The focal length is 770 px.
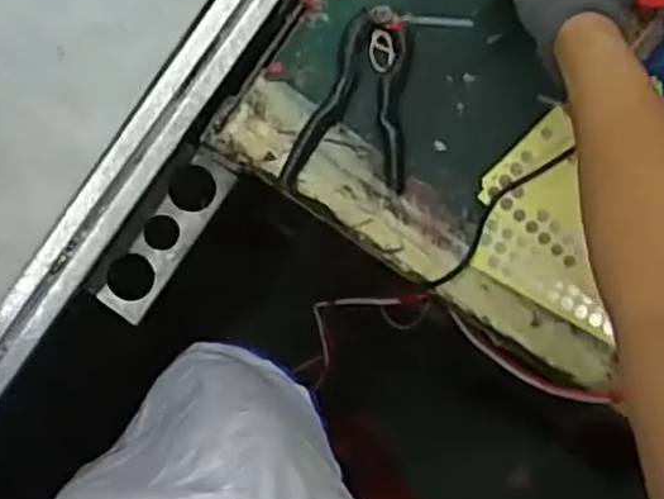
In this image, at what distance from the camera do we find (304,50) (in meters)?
0.580

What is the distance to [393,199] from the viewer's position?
1.967ft

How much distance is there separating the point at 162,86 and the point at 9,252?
0.575 ft

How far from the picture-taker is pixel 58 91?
562mm

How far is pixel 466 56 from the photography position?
60.1cm

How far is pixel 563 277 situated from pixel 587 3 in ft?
0.717

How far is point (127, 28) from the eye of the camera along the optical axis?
57.1 cm

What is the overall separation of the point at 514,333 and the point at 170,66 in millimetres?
337

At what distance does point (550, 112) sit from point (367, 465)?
0.548 meters

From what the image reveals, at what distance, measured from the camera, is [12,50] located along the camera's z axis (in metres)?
0.553

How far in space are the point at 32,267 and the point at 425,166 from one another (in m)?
0.314

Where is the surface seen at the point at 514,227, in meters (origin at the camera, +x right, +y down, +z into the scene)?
(0.136, -0.019, 0.621)

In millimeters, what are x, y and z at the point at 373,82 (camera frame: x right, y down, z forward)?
(29, -128, 589)

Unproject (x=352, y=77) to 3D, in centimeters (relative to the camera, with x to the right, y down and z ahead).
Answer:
(1.3, -13.1, 58.1)

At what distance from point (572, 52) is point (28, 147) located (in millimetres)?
389

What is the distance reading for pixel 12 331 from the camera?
0.564 m

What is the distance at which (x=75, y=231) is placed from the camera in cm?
56.9

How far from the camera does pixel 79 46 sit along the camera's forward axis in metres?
0.564
